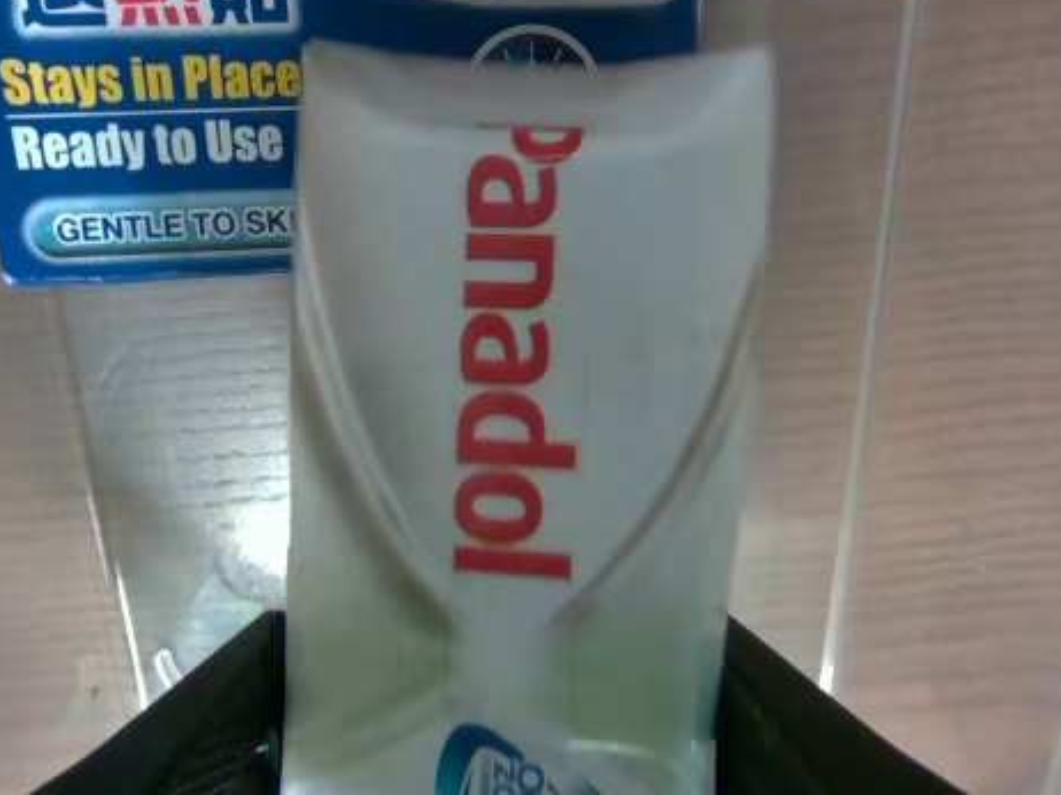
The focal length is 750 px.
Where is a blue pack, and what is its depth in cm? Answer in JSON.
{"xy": [132, 70], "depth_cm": 10.1}
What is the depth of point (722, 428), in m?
0.074
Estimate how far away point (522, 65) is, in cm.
10.7
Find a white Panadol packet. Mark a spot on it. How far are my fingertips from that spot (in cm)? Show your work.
Where the fingertips would meet: pixel (469, 647), depth ~ 9.5 cm
White Panadol packet: pixel (533, 201), depth ~ 6.9 cm
Forward = object depth - fingertip depth = 6.9 - 9.5 = -2.6 cm
Right of the fingertips ~ 0.6 cm
Down from the fingertips ~ -5.1 cm
Total distance = sqrt(forward**2 + right**2 + down**2) = sqrt((-2.6)**2 + 0.6**2 + (-5.1)**2) = 5.8 cm
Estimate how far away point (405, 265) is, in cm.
7.1
